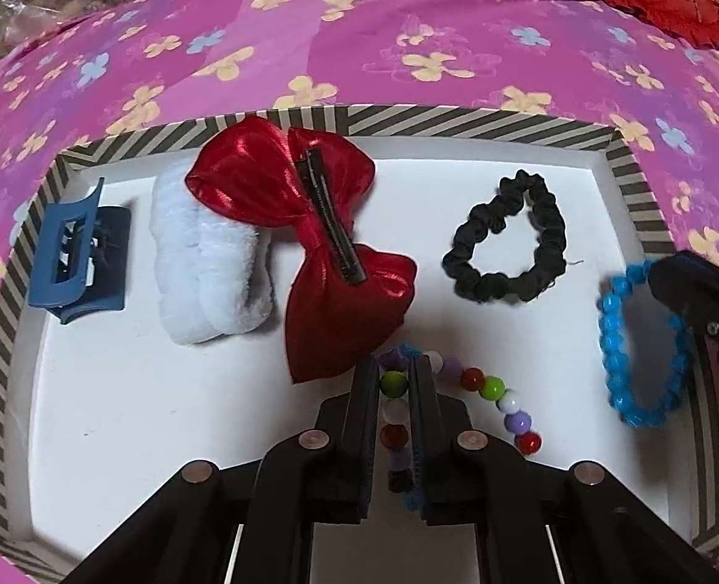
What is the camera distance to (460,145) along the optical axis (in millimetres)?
180

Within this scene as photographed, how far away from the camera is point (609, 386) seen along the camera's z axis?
137 mm

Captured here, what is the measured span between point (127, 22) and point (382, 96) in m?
0.396

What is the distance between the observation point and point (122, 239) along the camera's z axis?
0.175 m

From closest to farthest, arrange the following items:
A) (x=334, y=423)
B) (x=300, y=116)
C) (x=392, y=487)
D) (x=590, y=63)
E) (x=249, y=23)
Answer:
(x=334, y=423) < (x=392, y=487) < (x=300, y=116) < (x=590, y=63) < (x=249, y=23)

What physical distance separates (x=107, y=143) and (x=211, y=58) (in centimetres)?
14.1

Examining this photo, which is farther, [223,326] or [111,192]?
[111,192]

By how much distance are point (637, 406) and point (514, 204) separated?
0.370 feet

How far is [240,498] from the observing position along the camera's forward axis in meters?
0.070

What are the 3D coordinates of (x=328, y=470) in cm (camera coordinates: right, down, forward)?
(-0.8, 3.9, 7.7)

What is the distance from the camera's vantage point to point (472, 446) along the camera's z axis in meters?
0.076

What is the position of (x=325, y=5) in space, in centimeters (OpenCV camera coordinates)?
(-3.8, -25.7, 27.1)

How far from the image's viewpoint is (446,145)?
0.590ft

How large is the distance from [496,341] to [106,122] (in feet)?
1.031

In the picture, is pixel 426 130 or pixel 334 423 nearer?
pixel 334 423

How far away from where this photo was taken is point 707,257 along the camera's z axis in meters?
0.163

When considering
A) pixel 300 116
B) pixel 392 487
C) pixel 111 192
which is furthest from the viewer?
pixel 111 192

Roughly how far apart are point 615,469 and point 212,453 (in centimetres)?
17.1

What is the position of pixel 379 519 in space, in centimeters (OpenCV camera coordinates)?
(0.6, 8.7, 12.6)

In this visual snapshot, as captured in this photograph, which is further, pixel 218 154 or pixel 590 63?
pixel 590 63

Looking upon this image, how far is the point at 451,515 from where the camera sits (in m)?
0.067

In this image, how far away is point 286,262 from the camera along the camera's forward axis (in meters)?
0.169

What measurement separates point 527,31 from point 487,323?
0.291 meters
